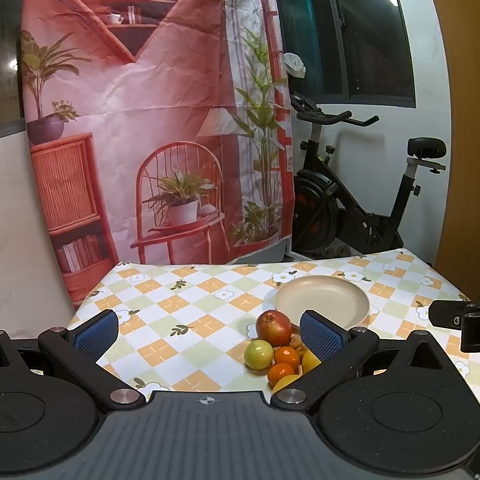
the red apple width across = 5.9 cm
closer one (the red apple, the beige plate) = the red apple
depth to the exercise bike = 148.6 cm
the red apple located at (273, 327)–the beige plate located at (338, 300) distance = 20.6 cm
